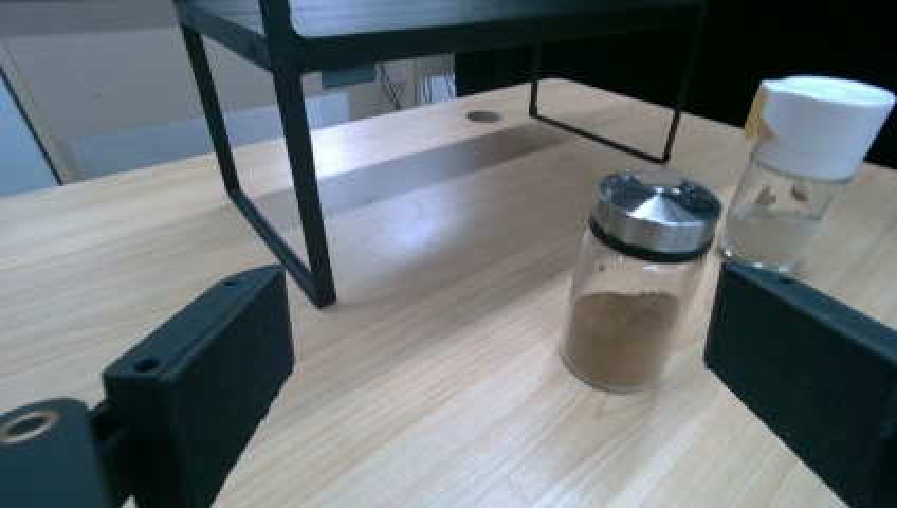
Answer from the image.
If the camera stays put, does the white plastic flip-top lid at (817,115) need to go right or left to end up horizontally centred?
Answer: Left.
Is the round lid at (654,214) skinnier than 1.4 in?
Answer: No.
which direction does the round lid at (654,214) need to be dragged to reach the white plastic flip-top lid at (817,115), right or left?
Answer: Right.
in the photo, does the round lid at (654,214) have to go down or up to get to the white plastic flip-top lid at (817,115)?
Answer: Up.
